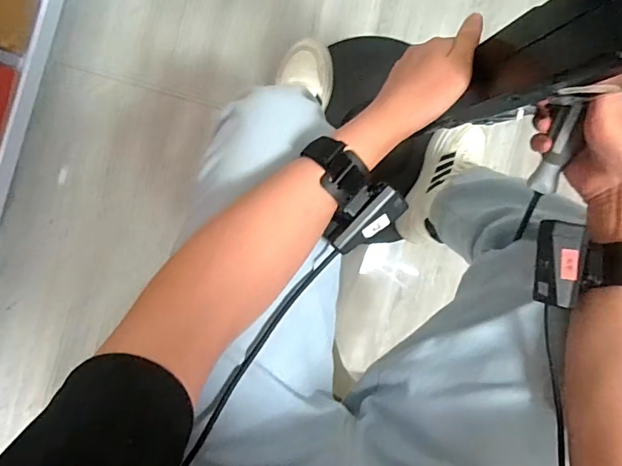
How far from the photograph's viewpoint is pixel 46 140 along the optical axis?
2.800 ft

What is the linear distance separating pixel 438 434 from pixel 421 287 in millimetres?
578

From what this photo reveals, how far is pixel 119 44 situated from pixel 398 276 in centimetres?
73.8

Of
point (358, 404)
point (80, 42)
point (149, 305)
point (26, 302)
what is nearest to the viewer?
point (149, 305)

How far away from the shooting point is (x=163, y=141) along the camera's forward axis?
961 mm

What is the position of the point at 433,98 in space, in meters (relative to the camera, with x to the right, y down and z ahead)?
(0.096, -0.105, 0.349)

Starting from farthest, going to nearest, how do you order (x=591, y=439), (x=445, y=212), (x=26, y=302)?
(x=26, y=302)
(x=445, y=212)
(x=591, y=439)

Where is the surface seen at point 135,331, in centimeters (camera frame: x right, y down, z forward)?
(-10.6, 5.9, 28.2)

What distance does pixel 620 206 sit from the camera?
371 millimetres

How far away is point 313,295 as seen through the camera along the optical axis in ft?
1.348

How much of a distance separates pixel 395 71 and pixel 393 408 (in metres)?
0.312

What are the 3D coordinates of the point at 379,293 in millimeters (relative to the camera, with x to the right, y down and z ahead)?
(150, 131, 1005)

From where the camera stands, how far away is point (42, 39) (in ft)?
2.529

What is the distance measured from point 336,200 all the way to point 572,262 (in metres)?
0.196

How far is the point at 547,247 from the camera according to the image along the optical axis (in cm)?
37.4

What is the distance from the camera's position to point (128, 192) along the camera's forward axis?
969mm

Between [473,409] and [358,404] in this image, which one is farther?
[358,404]

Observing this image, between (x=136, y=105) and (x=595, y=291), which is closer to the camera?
(x=595, y=291)

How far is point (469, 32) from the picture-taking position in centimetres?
36.3

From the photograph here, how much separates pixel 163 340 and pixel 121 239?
2.531 feet

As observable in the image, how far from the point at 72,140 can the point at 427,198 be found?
0.690 meters

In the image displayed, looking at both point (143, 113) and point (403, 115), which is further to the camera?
point (143, 113)

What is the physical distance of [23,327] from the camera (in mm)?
952
